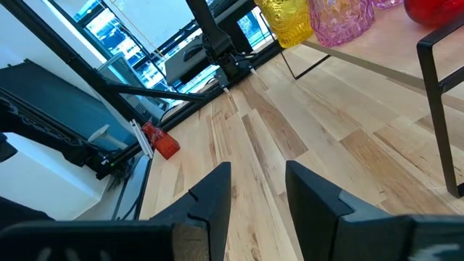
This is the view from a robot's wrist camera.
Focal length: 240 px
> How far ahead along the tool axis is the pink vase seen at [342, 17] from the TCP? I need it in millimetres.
The pink vase seen at [342, 17]: 197 millimetres.
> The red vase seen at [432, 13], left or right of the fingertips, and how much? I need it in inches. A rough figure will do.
6 inches right.
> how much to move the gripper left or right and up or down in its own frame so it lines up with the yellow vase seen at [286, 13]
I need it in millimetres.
Go 60 millimetres right and 97 millimetres up.
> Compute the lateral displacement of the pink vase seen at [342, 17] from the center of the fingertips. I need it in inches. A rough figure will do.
Roughly 4 inches right.
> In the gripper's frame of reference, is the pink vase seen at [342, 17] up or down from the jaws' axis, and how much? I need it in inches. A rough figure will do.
Go 3 inches up.
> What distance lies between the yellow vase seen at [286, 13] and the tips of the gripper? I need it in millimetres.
308 millimetres, roughly.
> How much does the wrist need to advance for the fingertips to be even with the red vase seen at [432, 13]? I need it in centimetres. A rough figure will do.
I'd say 12 centimetres.
